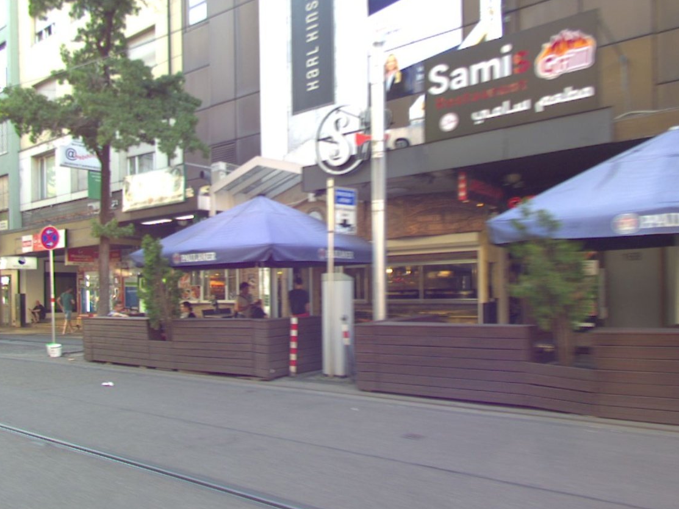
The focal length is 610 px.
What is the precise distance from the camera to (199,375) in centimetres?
1081

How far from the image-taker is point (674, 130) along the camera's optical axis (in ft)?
27.5

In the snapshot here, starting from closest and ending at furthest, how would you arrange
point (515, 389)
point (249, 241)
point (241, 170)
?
point (515, 389)
point (249, 241)
point (241, 170)

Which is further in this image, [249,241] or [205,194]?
[205,194]

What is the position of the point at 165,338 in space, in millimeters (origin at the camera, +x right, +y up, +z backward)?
(-3743, -1736, -12748)

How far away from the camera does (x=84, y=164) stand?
2125 centimetres

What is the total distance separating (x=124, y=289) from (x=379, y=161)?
13717 mm

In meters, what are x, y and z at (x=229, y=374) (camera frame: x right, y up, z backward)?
(-1.97, -2.10, -10.69)

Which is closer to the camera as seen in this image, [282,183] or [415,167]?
[415,167]

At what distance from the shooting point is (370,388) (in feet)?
28.6

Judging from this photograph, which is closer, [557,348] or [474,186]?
[557,348]

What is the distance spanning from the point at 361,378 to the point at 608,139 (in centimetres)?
517

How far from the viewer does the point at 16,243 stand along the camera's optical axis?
838 inches

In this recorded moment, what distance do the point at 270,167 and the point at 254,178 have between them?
73 centimetres

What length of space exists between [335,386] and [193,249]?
3982 mm

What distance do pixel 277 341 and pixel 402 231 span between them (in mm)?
4812

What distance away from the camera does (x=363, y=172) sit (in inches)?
481

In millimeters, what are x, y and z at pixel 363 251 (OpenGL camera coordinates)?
(475, 56, -12718)

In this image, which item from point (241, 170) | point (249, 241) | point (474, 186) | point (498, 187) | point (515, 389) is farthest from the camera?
point (241, 170)

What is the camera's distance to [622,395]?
264 inches

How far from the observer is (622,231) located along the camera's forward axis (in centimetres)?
688

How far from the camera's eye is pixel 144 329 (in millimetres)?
11898

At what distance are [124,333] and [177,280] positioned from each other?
2.12m
